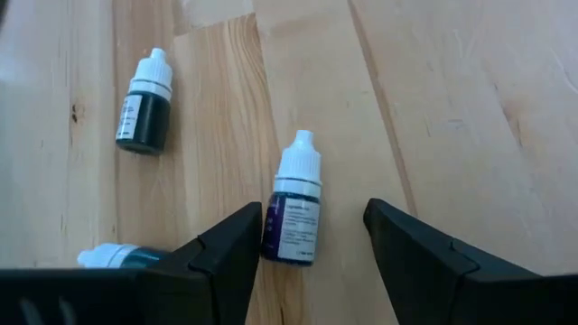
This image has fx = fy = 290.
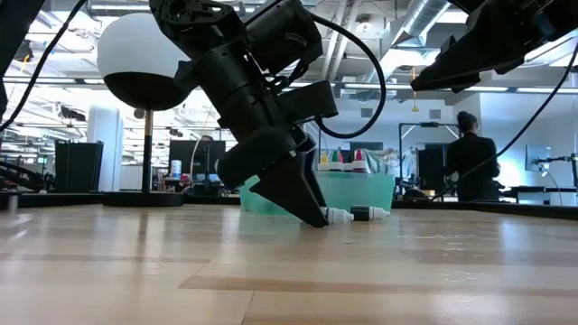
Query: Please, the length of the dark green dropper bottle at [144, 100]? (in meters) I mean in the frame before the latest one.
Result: approximately 0.045 m
